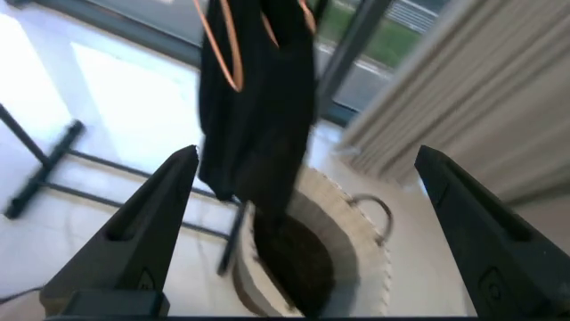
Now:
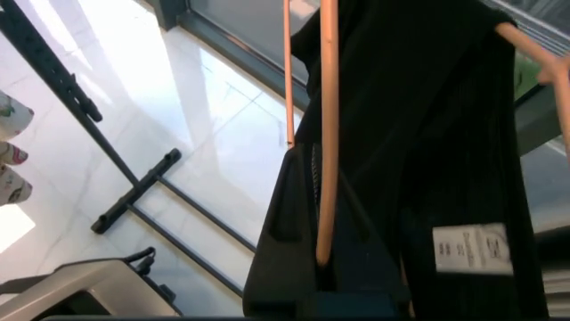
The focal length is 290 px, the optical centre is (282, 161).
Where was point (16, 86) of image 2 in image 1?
out of view
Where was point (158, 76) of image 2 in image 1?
[28, 54]
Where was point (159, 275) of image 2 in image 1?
hidden
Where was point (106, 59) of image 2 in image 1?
out of view
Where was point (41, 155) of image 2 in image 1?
out of view
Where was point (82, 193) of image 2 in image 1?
out of view
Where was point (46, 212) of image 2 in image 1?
out of view
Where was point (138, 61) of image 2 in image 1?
out of view
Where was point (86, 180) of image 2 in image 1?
out of view
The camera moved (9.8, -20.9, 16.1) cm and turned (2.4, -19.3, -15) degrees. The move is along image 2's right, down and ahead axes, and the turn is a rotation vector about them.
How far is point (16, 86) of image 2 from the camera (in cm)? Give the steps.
In image 1: out of view, so can't triangulate
Depth ≈ 119.2 cm
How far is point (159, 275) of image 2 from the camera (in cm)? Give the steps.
In image 1: hidden, so can't triangulate
Depth ≈ 99.3 cm
